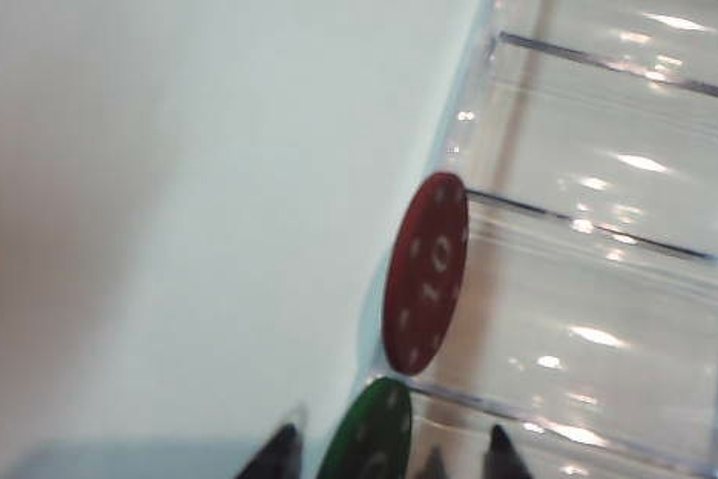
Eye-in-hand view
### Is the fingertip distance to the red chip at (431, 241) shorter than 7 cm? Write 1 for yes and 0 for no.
1

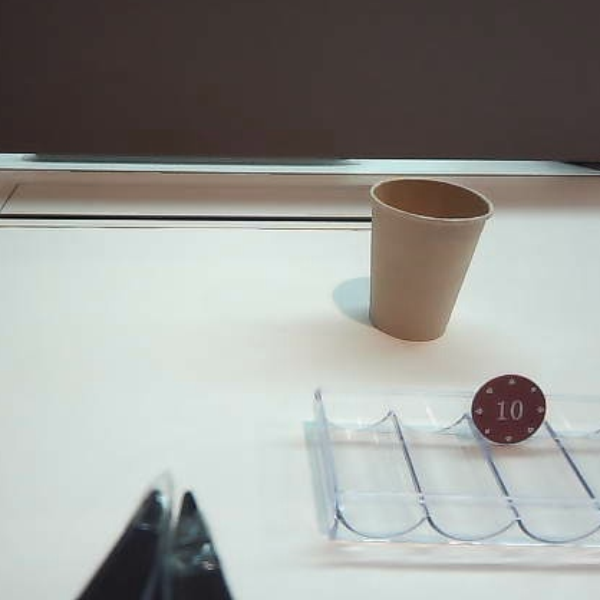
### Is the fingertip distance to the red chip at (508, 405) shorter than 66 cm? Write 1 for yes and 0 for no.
1

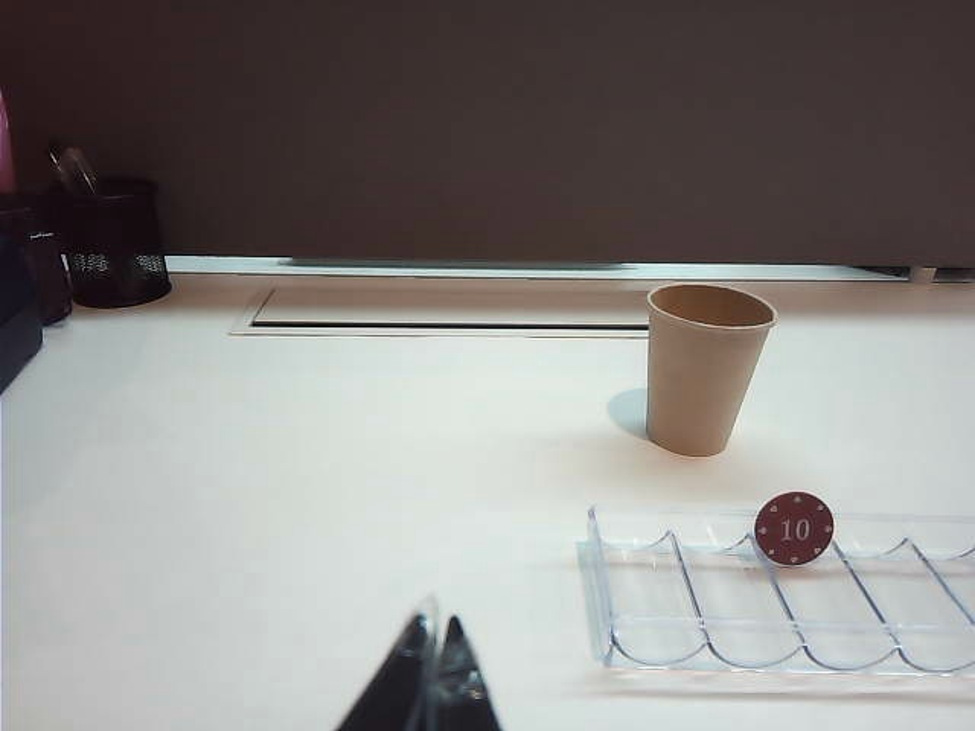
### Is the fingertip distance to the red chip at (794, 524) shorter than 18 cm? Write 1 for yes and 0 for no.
0

